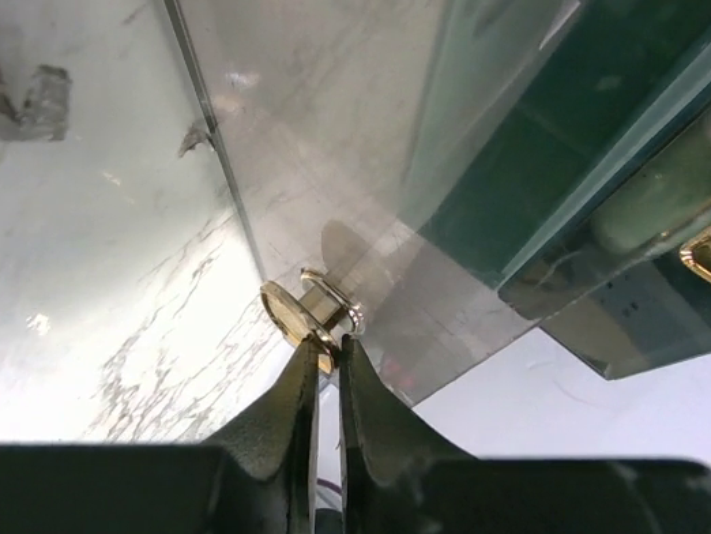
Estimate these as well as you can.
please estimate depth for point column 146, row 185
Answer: 0.116m.
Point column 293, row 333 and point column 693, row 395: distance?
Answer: 0.582m.
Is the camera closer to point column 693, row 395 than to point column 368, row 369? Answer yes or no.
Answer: No.
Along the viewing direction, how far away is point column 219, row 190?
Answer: 0.144m.
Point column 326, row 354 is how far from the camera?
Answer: 0.131m.
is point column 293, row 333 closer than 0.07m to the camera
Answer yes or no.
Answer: No.
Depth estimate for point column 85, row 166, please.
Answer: 0.097m.
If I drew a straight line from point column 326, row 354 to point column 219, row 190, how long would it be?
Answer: 0.053m.
